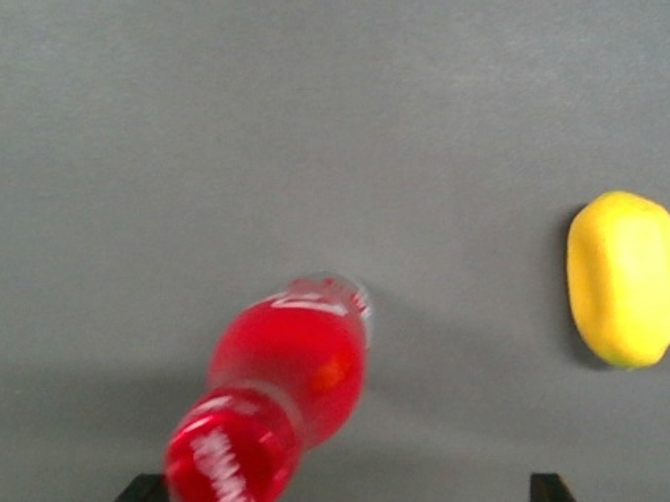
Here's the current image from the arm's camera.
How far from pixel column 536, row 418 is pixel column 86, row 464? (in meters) 0.238
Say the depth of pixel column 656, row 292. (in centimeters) 26.1
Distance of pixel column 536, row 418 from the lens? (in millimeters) 309
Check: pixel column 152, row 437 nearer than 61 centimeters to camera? yes
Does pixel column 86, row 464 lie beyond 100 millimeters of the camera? yes
